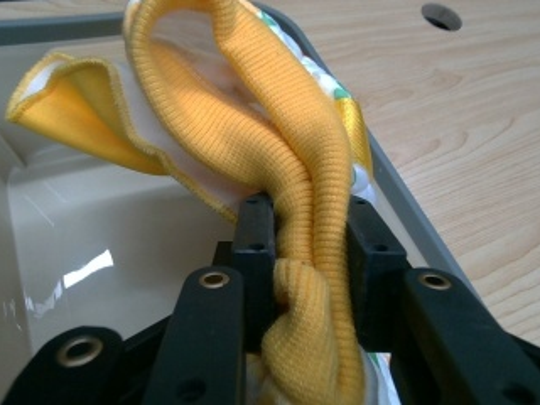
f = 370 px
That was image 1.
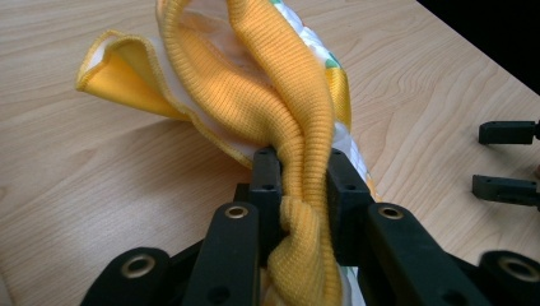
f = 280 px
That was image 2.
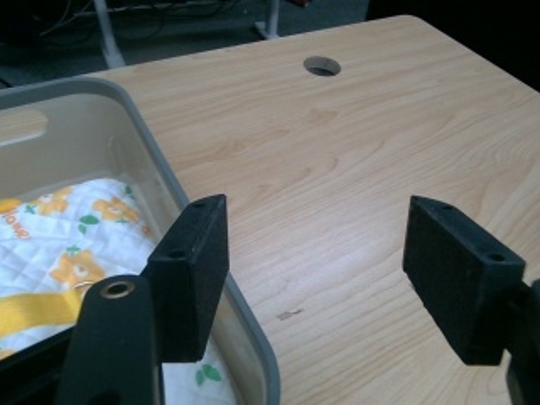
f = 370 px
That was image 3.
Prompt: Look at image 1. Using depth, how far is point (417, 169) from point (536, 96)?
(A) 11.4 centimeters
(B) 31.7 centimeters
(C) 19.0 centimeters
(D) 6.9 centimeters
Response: C

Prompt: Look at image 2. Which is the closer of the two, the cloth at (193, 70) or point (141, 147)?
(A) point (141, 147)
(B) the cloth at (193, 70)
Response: B

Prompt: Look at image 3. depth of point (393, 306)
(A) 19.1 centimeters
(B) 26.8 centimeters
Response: B

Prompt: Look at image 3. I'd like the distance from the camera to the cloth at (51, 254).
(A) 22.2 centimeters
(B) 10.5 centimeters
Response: A

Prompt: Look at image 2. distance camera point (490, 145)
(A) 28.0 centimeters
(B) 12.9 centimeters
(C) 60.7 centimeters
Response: A

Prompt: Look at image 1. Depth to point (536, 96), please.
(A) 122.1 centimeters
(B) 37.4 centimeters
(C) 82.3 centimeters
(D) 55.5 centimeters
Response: B

